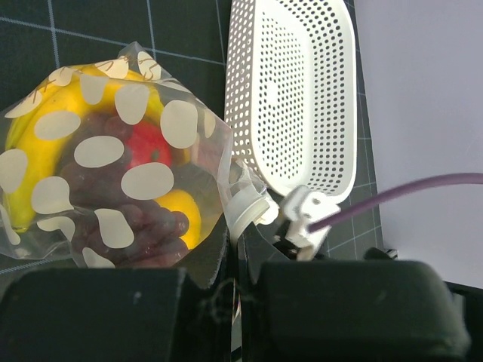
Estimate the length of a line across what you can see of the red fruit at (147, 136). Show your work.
Actual span ≈ 2.9 cm
Opposite edges: (147, 121), (149, 162)
Span in pixels = sqrt((149 - 147)^2 + (162 - 121)^2) = 41 px
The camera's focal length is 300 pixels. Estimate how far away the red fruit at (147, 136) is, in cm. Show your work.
Distance from the camera = focal length * actual span / span in pixels = 300 * 2.9 / 41 = 21.2 cm
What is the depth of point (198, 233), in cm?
20.7
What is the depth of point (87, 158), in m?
0.20
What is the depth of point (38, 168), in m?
0.20
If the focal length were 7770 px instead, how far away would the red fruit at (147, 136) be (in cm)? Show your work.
Distance from the camera = focal length * actual span / span in pixels = 7770 * 2.9 / 41 = 549.6 cm
